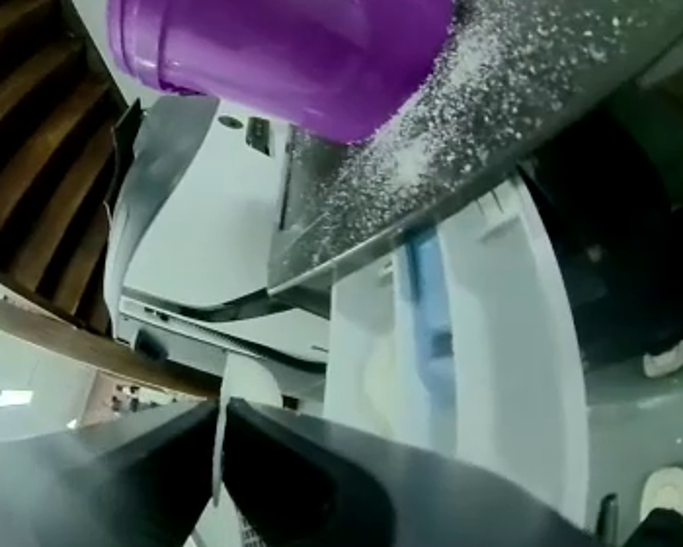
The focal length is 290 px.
The scoop at <219, 434> has a depth from the camera of 9.6 cm.
Point <166, 172> has a depth from the camera of 39.7 cm.
Of point <104, 440> and point <168, 165>, the one sitting further away is point <168, 165>.
From where the picture was taken, point <41, 172> is about 84.0 cm away.
The depth of point <102, 114> exceeds that of point <65, 127> by 30.6 cm.
From the viewpoint of this photo, point <182, 295> is 49.3 cm away.
